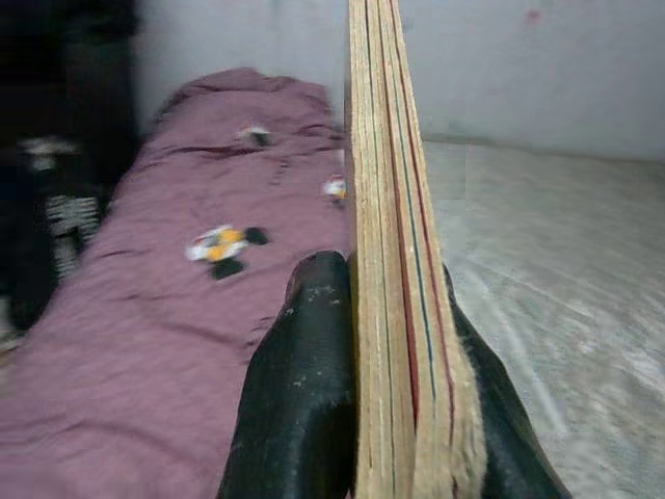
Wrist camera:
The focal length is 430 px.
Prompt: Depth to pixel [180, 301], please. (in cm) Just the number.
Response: 59.4

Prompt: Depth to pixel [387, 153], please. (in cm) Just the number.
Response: 9.1

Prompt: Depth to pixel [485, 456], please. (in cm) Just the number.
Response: 6.2

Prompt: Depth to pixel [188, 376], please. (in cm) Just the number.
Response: 49.1

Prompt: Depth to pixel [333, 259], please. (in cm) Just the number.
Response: 9.2

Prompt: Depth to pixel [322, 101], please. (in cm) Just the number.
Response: 120.8

